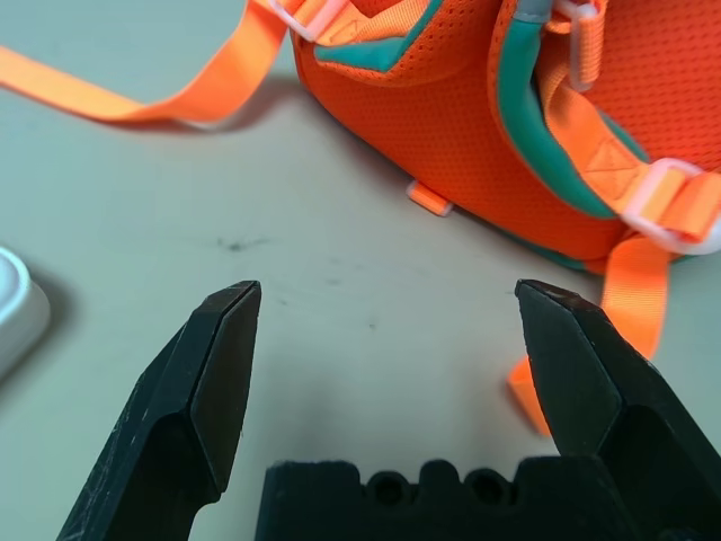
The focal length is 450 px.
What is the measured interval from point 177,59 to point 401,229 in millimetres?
174

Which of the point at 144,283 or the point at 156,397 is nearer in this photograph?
the point at 156,397

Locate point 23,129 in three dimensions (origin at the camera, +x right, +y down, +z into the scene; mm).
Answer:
(-163, -70, 216)

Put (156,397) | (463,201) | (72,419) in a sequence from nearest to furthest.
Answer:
1. (156,397)
2. (72,419)
3. (463,201)

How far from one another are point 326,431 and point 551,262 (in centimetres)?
15.9

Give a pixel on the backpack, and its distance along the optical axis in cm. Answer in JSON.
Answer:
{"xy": [473, 100], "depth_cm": 18.9}

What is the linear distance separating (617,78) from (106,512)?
0.202m

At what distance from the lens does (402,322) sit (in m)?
0.203

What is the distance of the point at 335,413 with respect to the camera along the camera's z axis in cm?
17.3

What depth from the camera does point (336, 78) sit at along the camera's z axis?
233mm

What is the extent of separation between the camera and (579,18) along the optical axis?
0.449ft

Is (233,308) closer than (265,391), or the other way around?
(233,308)

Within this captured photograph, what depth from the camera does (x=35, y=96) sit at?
0.746ft

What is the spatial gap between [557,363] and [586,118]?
0.115 meters

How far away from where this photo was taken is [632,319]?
0.649 ft

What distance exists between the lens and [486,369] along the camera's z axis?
0.657 feet

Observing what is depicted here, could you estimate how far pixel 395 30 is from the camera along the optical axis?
0.601 ft

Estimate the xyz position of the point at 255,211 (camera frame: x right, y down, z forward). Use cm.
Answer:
(-4.9, -2.9, 22.0)
